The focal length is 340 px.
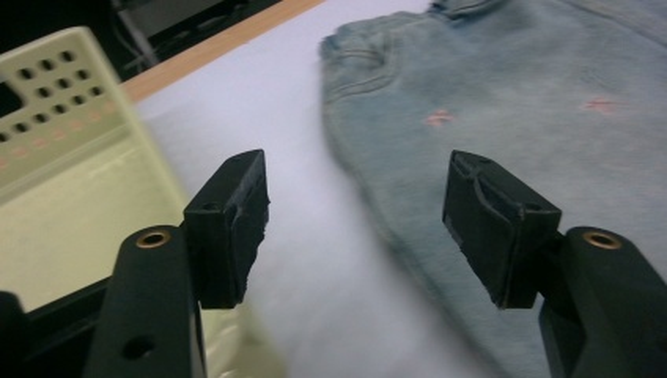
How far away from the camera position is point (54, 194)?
26.3 cm

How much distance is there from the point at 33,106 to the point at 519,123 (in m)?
0.347

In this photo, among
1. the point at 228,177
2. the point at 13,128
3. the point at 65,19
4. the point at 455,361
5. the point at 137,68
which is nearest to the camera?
the point at 228,177

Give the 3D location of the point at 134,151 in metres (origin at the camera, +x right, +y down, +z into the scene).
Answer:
(-0.163, -0.031, 0.278)

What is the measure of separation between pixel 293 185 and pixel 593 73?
207mm

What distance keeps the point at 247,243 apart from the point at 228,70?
295 millimetres

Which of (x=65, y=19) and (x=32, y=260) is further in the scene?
(x=65, y=19)

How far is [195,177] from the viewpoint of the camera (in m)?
0.254

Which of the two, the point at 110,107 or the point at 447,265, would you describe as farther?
the point at 110,107

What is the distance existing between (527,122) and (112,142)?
1.038ft

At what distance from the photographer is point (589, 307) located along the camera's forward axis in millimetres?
59

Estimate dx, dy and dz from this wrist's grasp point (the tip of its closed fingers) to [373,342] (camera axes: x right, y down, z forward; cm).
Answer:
(0.9, 7.1, 5.2)

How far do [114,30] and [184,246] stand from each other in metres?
1.713

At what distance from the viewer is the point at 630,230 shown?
17.5 cm

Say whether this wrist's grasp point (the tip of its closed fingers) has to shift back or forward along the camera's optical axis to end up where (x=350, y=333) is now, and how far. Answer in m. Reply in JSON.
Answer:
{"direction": "forward", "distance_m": 0.056}

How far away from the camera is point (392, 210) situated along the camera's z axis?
0.172 m

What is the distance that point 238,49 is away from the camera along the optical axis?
1.191ft

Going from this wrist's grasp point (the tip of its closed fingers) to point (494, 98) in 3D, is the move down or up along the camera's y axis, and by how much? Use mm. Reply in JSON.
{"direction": "up", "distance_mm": 60}

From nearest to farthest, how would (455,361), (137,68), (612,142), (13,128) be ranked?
1. (455,361)
2. (612,142)
3. (13,128)
4. (137,68)

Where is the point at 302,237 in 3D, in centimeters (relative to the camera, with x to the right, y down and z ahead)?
(-1.9, 2.9, 20.7)

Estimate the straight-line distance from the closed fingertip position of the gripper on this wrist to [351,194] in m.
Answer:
0.109

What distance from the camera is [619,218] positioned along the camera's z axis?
0.590 ft

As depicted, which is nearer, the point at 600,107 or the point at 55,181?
the point at 600,107

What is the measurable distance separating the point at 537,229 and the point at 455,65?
0.193m

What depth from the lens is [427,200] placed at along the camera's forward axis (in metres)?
0.173

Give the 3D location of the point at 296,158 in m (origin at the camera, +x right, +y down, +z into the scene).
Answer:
(-0.027, -0.023, 0.248)

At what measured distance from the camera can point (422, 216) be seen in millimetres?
169
